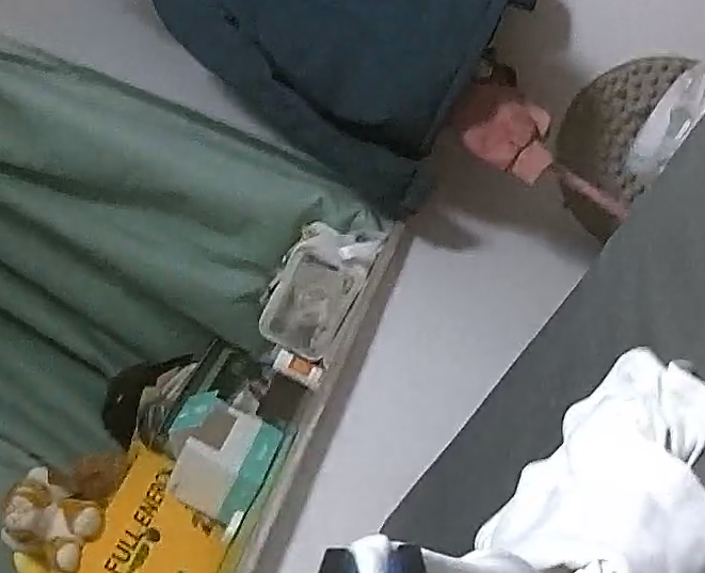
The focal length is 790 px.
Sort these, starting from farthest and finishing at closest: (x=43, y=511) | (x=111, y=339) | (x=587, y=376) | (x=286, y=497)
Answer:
1. (x=111, y=339)
2. (x=43, y=511)
3. (x=286, y=497)
4. (x=587, y=376)

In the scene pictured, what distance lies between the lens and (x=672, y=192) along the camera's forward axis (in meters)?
0.59

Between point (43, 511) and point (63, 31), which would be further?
point (63, 31)

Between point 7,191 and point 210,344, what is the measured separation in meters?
0.55

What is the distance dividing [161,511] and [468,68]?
923 millimetres

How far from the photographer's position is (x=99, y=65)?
4.864 feet

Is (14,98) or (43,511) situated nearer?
(43,511)

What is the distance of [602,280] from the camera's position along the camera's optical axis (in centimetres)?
65.5

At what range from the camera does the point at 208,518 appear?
1.29 m

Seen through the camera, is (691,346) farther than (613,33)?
No

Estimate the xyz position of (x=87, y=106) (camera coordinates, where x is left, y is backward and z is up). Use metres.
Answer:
(0.506, -1.432, 0.354)

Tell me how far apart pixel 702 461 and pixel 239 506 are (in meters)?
1.00

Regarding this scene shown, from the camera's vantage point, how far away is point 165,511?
126.6 cm

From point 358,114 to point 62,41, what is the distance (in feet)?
2.15

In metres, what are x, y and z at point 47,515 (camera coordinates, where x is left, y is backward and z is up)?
(0.509, -1.196, -0.369)

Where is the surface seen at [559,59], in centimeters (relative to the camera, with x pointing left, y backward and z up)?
(-44.1, -162.0, 50.0)

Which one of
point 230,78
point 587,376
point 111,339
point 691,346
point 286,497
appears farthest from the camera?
point 111,339

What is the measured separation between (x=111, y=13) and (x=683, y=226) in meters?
1.48

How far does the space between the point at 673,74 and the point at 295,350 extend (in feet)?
3.20

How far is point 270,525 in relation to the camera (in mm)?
886

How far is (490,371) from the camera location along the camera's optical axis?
1.31 meters

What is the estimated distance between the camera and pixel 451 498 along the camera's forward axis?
2.429ft

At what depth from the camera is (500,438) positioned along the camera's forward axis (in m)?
0.69
